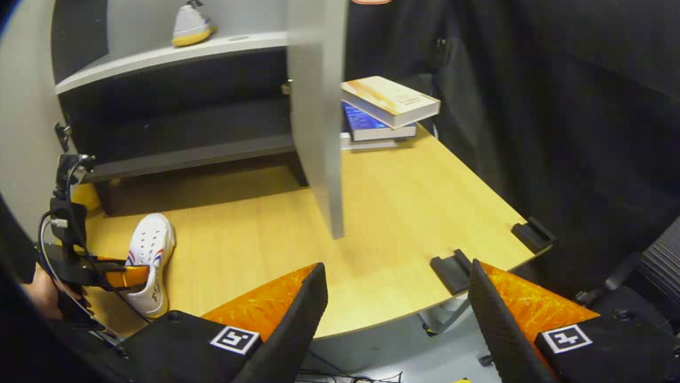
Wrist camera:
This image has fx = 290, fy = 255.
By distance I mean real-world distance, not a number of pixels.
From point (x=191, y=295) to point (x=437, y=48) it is 114.9 centimeters.
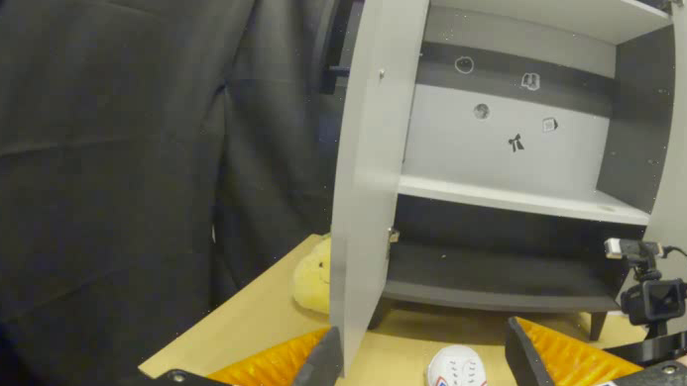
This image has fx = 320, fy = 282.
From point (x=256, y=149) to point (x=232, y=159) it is 9.5 centimeters.
